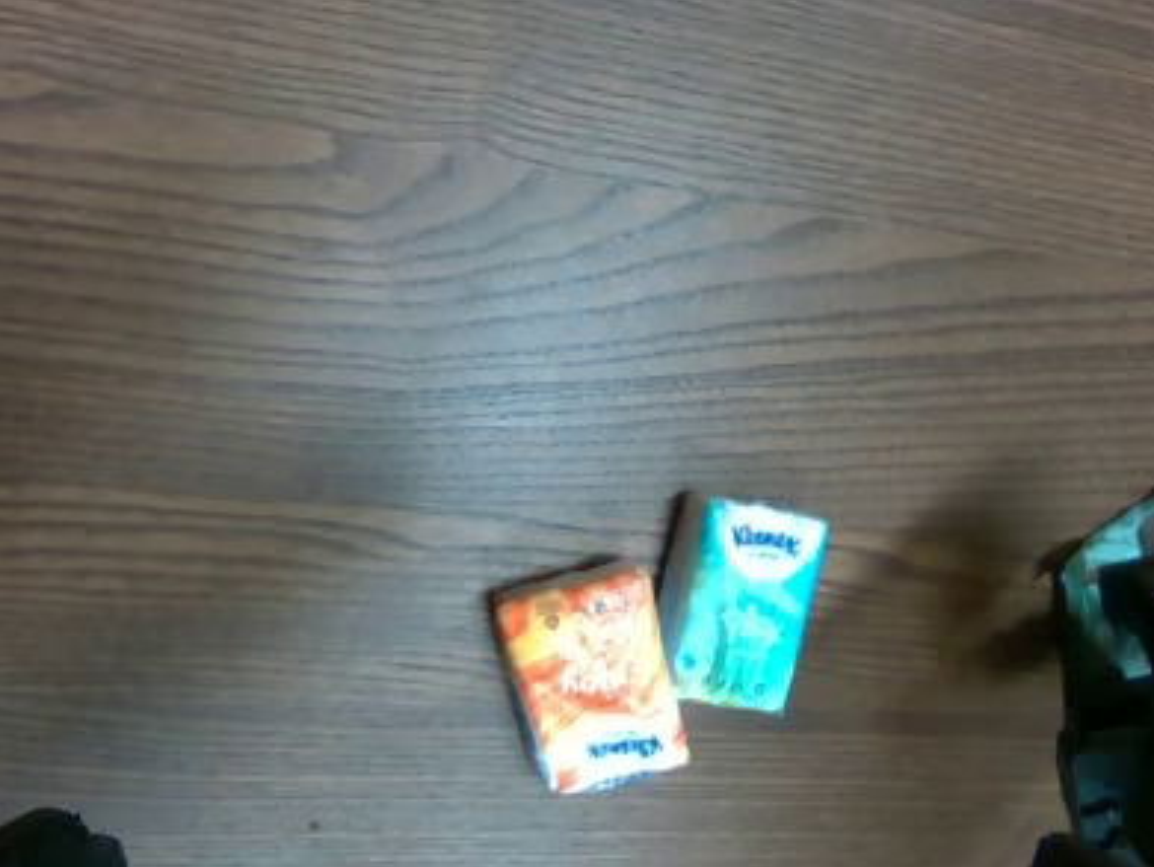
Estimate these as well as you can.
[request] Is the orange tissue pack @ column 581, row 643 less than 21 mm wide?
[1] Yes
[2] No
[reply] 2
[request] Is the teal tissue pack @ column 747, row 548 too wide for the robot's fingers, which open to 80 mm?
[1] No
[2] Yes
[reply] 1
